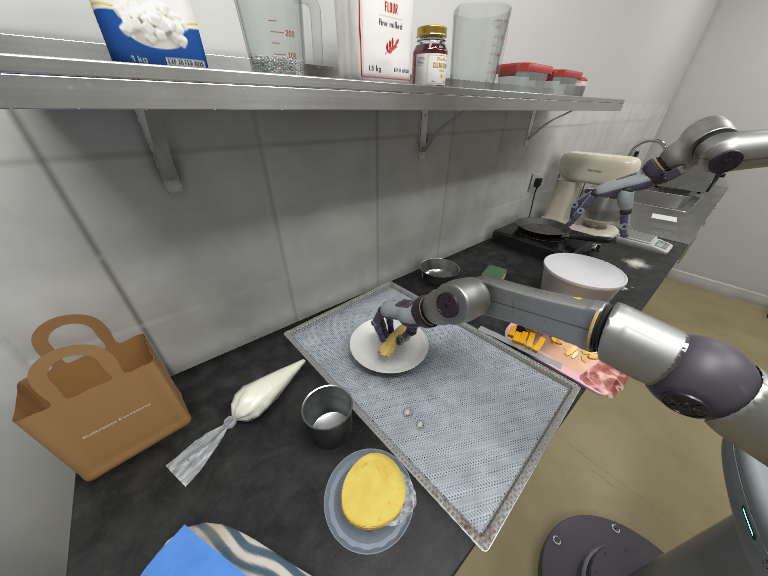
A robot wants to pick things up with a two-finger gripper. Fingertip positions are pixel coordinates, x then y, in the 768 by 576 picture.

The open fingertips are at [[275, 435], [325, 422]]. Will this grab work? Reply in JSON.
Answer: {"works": false, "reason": "slips"}

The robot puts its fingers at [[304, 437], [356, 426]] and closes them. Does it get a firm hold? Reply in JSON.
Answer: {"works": true}

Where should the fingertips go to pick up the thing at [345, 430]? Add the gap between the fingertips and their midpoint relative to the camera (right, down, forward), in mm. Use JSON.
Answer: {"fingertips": [[304, 439], [356, 426]], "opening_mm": 88, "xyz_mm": [-92, 251, 481]}

